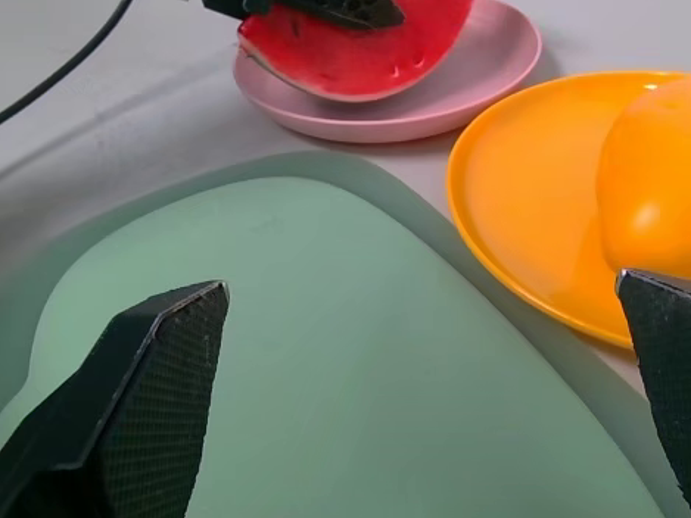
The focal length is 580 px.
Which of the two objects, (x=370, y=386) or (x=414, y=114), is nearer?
(x=370, y=386)

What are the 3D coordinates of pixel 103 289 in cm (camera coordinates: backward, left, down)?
(-25.9, 10.6, 1.3)

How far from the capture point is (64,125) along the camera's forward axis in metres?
0.380

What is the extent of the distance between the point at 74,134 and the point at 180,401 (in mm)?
341

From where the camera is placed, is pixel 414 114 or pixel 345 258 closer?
pixel 345 258

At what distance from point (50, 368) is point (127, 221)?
0.089 meters

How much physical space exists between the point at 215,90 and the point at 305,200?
0.148 m

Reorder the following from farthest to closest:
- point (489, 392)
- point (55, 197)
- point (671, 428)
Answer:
point (55, 197) → point (489, 392) → point (671, 428)

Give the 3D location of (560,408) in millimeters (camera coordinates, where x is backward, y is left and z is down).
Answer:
(-191, -72, 50)

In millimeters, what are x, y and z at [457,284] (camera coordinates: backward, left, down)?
(-234, -45, 10)

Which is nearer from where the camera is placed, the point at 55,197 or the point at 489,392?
the point at 489,392

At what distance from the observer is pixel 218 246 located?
27.0 cm

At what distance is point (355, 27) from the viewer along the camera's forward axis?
12.09 inches

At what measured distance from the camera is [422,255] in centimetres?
24.8

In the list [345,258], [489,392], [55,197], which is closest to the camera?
[489,392]

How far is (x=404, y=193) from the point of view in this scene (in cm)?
28.2

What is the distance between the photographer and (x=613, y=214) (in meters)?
0.219

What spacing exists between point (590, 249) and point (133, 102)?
11.95 inches

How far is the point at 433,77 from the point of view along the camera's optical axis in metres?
0.356

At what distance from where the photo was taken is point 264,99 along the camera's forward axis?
1.169 feet

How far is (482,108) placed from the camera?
30.5cm
